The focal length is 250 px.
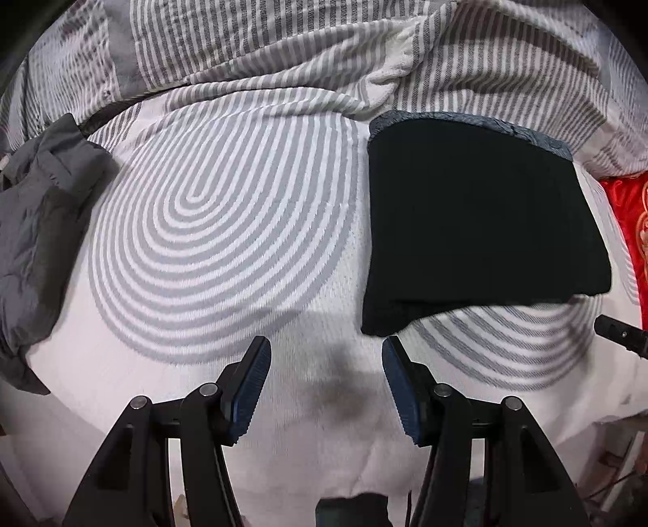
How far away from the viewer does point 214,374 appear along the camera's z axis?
0.586ft

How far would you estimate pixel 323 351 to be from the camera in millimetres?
194

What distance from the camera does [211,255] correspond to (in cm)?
20.1

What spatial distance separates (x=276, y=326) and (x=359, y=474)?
6.64 inches

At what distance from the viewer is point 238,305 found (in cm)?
19.3

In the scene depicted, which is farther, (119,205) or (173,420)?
(119,205)

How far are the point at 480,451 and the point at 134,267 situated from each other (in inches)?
15.38

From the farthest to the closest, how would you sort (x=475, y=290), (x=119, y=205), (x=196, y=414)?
(x=119, y=205), (x=475, y=290), (x=196, y=414)

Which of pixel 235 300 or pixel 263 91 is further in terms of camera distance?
pixel 263 91

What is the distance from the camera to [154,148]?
23.5cm

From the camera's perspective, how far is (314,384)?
18.7 cm

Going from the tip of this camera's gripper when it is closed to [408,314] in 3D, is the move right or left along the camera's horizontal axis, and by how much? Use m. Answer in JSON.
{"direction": "right", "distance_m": 0.062}

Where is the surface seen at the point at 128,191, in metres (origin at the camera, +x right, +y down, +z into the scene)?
(-0.235, -0.101, 0.215)

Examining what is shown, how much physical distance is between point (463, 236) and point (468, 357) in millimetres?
107

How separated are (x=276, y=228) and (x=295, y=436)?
0.18 metres

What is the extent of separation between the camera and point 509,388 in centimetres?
17.5

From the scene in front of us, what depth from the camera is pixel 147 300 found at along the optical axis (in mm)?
185

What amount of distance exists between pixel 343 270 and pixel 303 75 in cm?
25.3

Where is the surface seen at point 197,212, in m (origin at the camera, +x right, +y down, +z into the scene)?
(-0.123, -0.061, 0.211)

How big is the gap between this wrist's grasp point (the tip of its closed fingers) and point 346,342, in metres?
0.07

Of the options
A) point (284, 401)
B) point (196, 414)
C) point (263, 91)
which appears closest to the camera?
point (196, 414)

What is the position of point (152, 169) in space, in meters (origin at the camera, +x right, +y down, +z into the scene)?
(-0.208, -0.127, 0.225)

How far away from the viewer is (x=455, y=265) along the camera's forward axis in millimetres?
165

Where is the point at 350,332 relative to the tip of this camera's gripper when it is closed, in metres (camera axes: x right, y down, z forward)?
(0.020, 0.011, 0.072)

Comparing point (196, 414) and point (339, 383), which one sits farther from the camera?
point (339, 383)

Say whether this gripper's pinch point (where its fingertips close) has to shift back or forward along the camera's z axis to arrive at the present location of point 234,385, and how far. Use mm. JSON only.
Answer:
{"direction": "back", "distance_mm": 52}

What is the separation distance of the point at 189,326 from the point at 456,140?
0.930 ft
